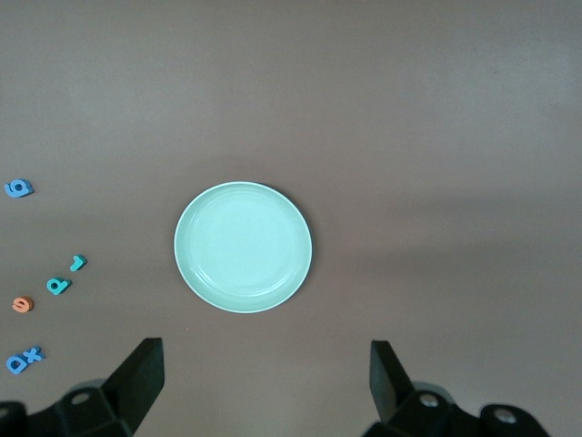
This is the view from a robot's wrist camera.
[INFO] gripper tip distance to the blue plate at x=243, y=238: 36.9cm
